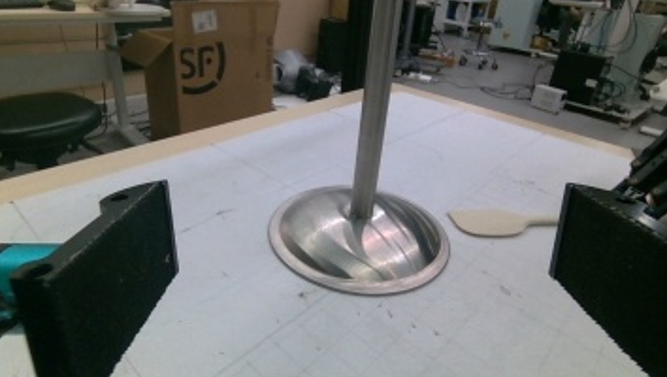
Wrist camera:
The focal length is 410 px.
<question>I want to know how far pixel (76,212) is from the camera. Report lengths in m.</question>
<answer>The depth is 0.336 m.</answer>
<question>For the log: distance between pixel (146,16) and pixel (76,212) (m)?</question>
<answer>I get 1.354 m.</answer>
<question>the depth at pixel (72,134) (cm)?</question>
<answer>It's roughly 103.3 cm from the lens.</answer>
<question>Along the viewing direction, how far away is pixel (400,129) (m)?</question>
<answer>0.588 m, roughly.</answer>
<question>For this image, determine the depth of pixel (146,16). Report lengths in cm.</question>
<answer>That's 143.5 cm.</answer>
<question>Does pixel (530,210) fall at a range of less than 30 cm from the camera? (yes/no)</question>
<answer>no</answer>
